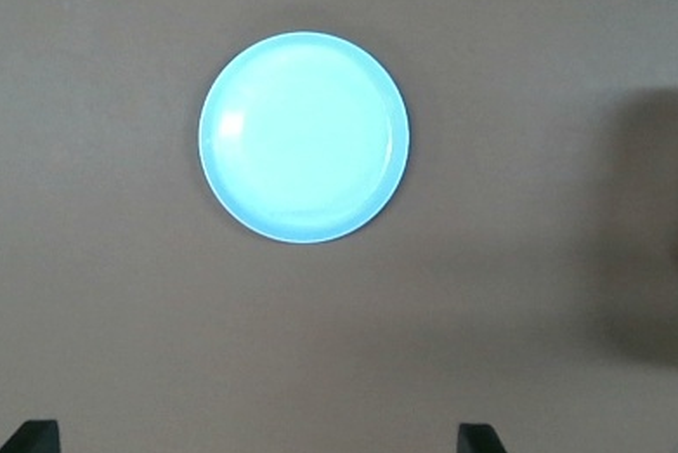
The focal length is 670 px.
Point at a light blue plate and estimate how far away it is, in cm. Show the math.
Position in the image: (304, 131)
Edge pixels: (304, 33), (304, 242)
Apparent span = 242 − 33 = 209 px
Physical span ≈ 18.5 cm
Distance = focal length × physical span / apparent span = 670 × 18.5 / 209 = 59.3 cm
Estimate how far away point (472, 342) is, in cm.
62.4
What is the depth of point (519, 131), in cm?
61.4
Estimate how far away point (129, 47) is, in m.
0.61
